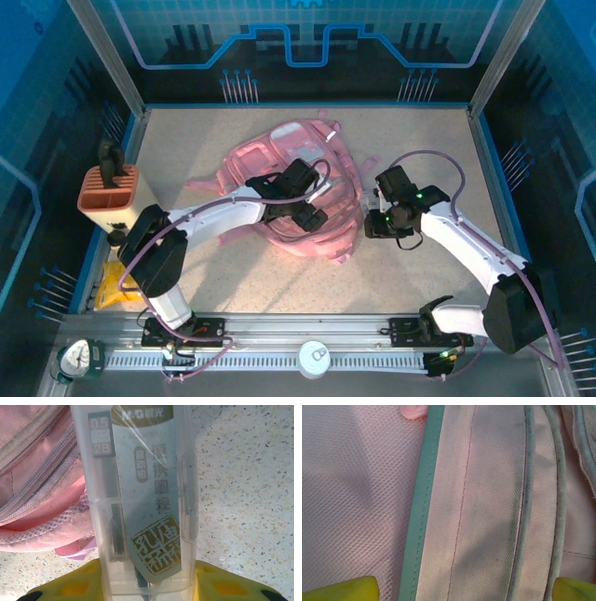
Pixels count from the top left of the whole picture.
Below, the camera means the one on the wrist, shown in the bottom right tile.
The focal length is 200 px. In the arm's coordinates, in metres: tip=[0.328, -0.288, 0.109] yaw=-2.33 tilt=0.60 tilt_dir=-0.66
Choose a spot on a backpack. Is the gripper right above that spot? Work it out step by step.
Backpack: pixel (476, 497)
Where the gripper would land: (466, 582)
Offset right in the picture ≈ 0.005 m
Offset up in the picture ≈ 0.045 m
Picture right, in the arm's axes = (cos(yaw), sin(yaw)) = (cos(-2.33), sin(-2.33)) = (-0.688, -0.725)
Picture up, in the arm's axes = (-sin(yaw), cos(yaw)) = (0.725, -0.688)
Move = offset right · picture right + offset up · picture up = 0.005 · (-0.688, -0.725) + 0.045 · (0.725, -0.688) = (0.029, -0.035) m
Goal = tip + move = (0.328, -0.288) + (0.029, -0.035) = (0.357, -0.323) m
Distance to move = √(0.029² + (-0.035)²) = 0.045 m
Lined up (within 0.02 m)? 0.045 ≥ 0.02, so no
